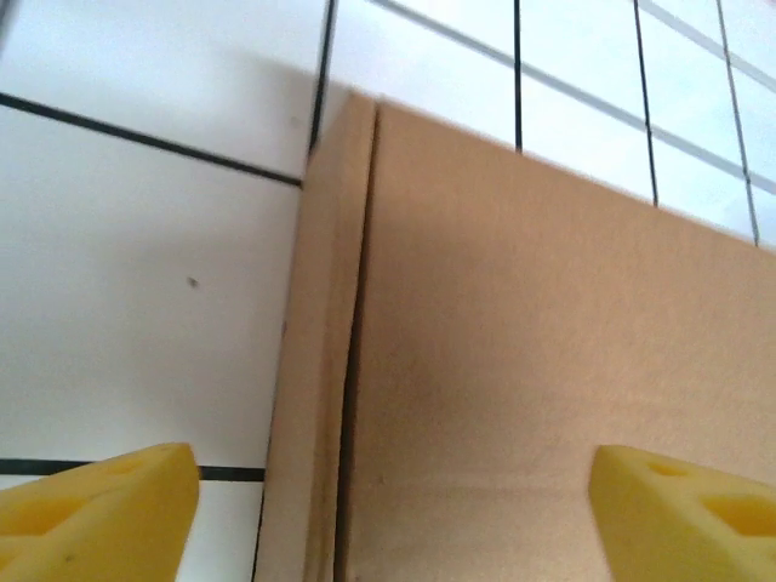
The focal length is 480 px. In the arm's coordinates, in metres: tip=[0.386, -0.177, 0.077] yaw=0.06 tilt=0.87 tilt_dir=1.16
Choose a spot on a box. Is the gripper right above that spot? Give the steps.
Box: at (615, 300)
Where the gripper would land: (353, 463)
Offset right in the image ≈ 0.092 m
Offset up in the image ≈ 0.050 m
Image right, in the arm's axes = (cos(yaw), sin(yaw)) = (cos(0.06), sin(0.06)) = (0.998, 0.060)
Image up, in the arm's axes = (-sin(yaw), cos(yaw)) = (-0.060, 0.998)
Move = offset right · image right + offset up · image up = 0.092 · (0.998, 0.060) + 0.050 · (-0.060, 0.998) = (0.089, 0.055) m
New position = tip + move = (0.386, -0.177) + (0.089, 0.055) = (0.475, -0.122) m
Distance to move = √(0.089² + 0.055²) = 0.105 m
Lined up (within 0.02 m)? 0.105 ≥ 0.02, so no
